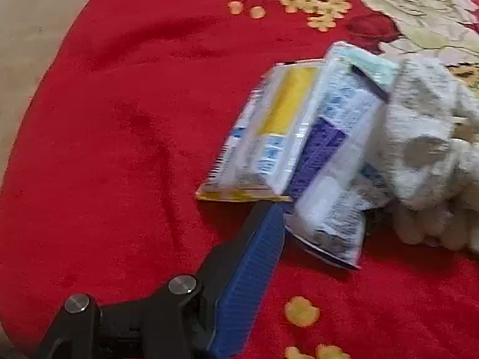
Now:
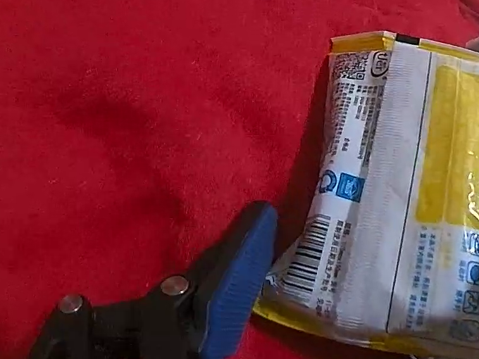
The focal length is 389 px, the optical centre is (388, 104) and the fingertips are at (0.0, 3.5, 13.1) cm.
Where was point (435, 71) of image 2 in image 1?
[286, 74]
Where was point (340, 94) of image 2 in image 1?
[249, 97]
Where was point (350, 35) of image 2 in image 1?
[258, 69]
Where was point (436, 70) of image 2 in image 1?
[287, 73]
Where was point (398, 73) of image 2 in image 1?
[271, 80]
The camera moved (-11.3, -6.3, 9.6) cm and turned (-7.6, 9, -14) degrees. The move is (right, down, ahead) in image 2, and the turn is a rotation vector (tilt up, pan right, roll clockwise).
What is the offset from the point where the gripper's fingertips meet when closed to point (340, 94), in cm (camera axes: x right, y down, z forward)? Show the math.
Same point in image 1: (249, 97)
Lens distortion: too large to triangulate
Depth by eye ≈ 13.3 cm
Right of the camera = (x − centre x) × depth / focal length = (340 − 388) × 13.3 / 389 = -1.6 cm
Down from the camera = (y − centre y) × depth / focal length = (94 − 104) × 13.3 / 389 = -0.3 cm
Offset = (right, down, depth) − fingertips = (-1.6, -0.3, 13.3) − (0.0, 3.5, 13.1) = (-1.6, -3.8, 0.2) cm
Between the fingers? no
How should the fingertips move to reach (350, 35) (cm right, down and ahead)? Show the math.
Same point in image 1: (258, 69)
Lens distortion: too large to triangulate
Depth by eye ≈ 15.2 cm
Right of the camera = (x − centre x) × depth / focal length = (350 − 388) × 15.2 / 389 = -1.5 cm
Down from the camera = (y − centre y) × depth / focal length = (35 − 104) × 15.2 / 389 = -2.7 cm
Offset = (right, down, depth) − fingertips = (-1.5, -2.7, 15.2) − (0.0, 3.5, 13.1) = (-1.5, -6.2, 2.1) cm
Between the fingers? no
